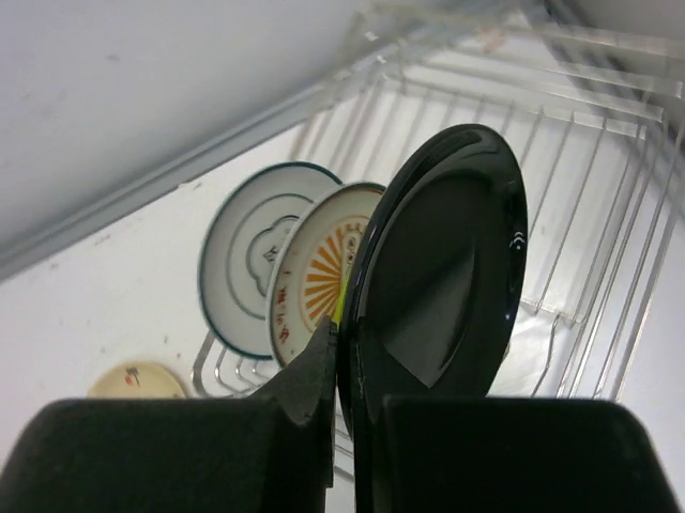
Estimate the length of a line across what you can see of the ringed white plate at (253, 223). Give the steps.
Actual size ≈ 15.1 cm
Opposite edges: (221, 340), (291, 163)
Apparent size = √((291 − 221)² + (340 − 163)²) = 190 px
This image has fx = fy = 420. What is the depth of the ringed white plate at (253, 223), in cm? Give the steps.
Distance = focal length × actual size ÷ apparent size = 420 × 15.1 ÷ 190 = 33.4 cm
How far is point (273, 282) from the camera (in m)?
0.280
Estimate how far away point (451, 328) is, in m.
0.193
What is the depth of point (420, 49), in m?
0.495
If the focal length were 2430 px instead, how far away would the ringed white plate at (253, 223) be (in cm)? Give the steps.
Distance = focal length × actual size ÷ apparent size = 2430 × 15.1 ÷ 190 = 193.1 cm
